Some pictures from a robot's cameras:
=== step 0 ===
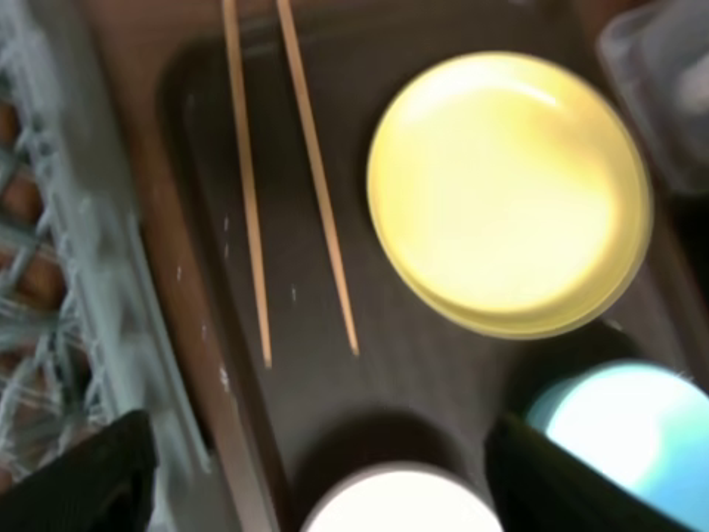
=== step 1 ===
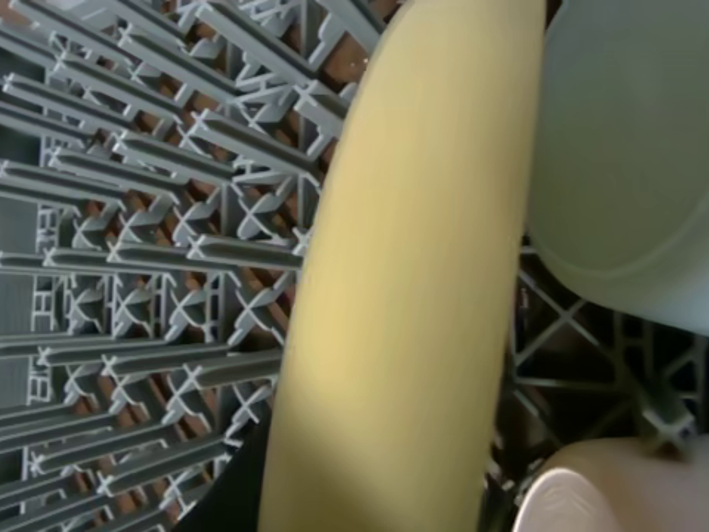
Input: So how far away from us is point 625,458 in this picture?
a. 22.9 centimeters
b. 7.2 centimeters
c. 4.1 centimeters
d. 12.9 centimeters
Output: d. 12.9 centimeters
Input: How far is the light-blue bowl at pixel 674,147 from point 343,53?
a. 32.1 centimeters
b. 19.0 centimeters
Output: b. 19.0 centimeters
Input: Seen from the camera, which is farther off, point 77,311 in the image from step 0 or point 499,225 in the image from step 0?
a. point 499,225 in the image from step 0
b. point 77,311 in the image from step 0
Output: a. point 499,225 in the image from step 0
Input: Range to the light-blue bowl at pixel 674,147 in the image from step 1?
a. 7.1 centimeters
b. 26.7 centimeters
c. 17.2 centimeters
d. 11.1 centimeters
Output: d. 11.1 centimeters
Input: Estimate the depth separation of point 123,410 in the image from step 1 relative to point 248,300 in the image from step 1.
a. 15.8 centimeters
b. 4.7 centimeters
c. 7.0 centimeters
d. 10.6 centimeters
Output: b. 4.7 centimeters
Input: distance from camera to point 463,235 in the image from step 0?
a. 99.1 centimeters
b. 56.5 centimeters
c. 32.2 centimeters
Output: c. 32.2 centimeters
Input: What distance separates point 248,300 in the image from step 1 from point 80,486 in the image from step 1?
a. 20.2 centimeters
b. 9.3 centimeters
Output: a. 20.2 centimeters
